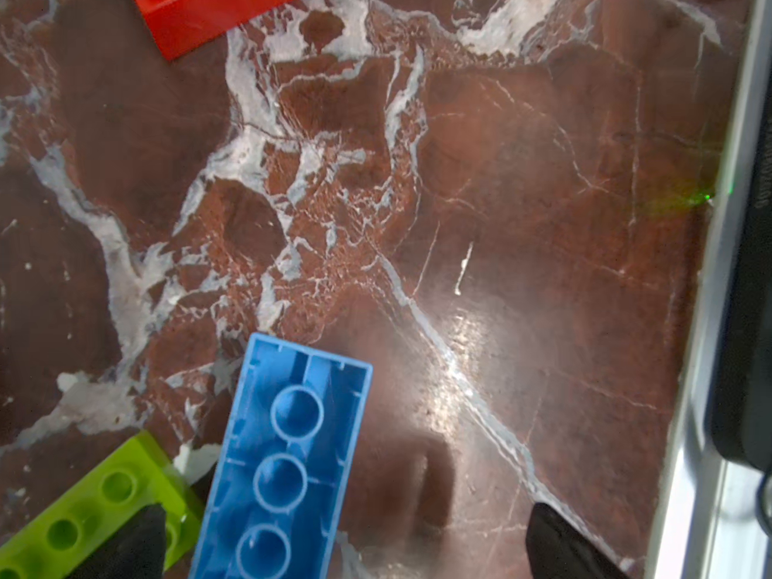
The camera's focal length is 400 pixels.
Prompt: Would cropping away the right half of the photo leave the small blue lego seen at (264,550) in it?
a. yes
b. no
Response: a.

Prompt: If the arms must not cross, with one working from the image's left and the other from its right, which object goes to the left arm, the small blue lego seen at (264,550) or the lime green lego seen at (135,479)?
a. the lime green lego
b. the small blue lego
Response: a.

